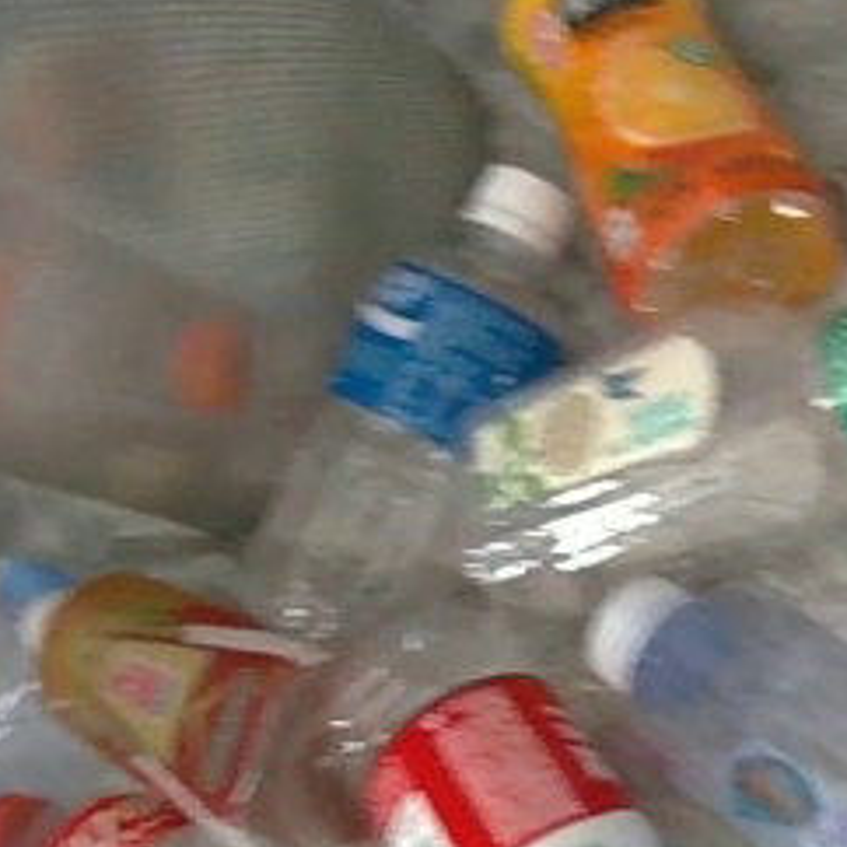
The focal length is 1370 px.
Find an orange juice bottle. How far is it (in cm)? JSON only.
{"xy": [708, 208], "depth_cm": 35.5}
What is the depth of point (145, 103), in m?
0.37
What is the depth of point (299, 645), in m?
0.41
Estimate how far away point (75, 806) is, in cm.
51.9
